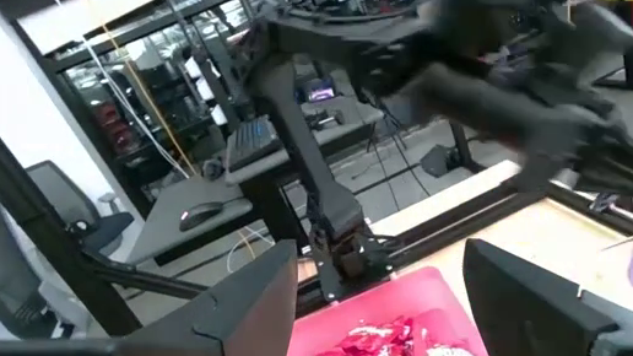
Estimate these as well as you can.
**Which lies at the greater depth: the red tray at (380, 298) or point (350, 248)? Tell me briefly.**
point (350, 248)

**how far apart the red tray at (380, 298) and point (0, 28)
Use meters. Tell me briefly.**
Around 3.68 metres.

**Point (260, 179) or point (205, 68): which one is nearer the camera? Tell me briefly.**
Closer: point (260, 179)

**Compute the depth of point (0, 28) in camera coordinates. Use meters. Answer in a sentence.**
I'd say 3.08 metres.

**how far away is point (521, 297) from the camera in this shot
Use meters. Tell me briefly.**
Maybe 0.07 metres.

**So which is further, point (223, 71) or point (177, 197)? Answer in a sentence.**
Point (223, 71) is further.

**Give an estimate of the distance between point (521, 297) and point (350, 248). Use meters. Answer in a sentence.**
I get 0.59 metres.

